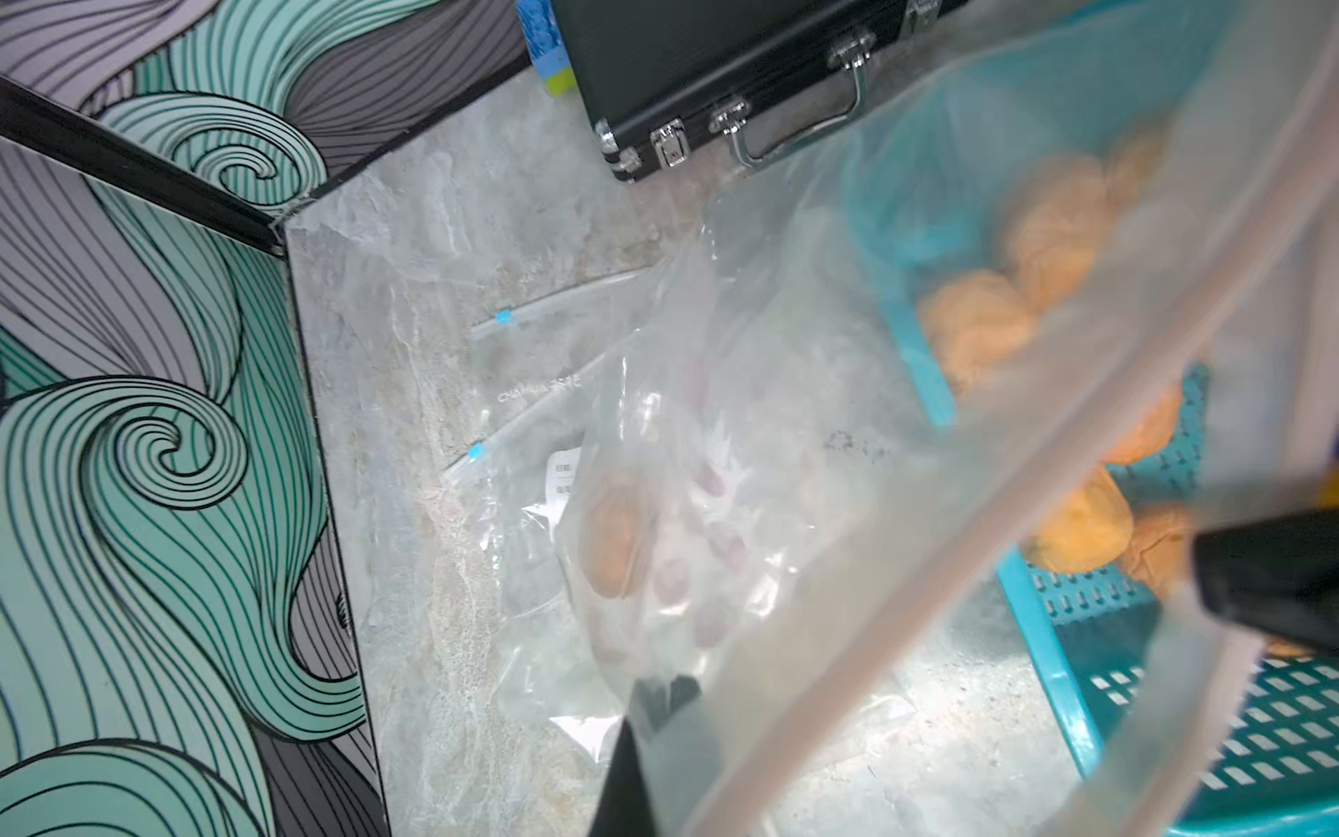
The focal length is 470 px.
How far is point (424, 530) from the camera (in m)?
0.447
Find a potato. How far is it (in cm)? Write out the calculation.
Position in the image: (978, 321)
Edge pixels: (946, 285), (999, 360)
Size in pixels = √((999 − 946)² + (360 − 285)²) = 92 px
Physical size ≈ 5.6 cm
Depth = focal length × physical size ÷ size in pixels = 470 × 5.6 ÷ 92 = 28.6 cm
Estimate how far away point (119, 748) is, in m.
0.329
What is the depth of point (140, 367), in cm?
41.9
